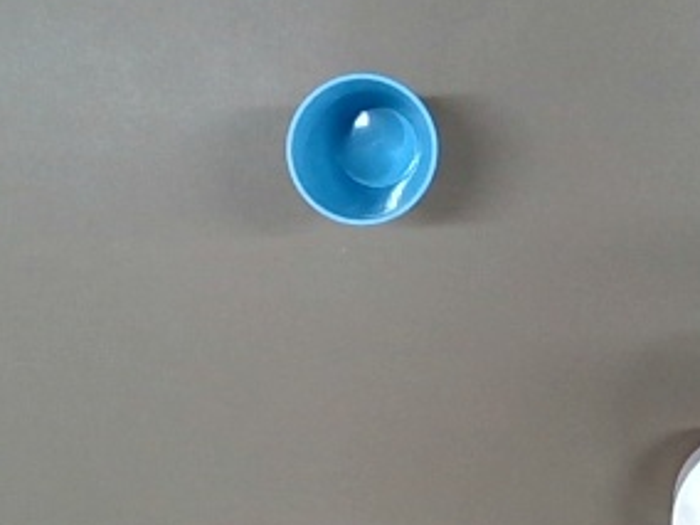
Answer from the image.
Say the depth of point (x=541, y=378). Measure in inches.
24.8 inches
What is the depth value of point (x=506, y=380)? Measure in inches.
24.9 inches
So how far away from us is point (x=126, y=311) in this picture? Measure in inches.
25.7 inches
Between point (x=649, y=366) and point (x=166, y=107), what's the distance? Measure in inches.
14.2 inches
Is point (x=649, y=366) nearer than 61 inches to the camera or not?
yes
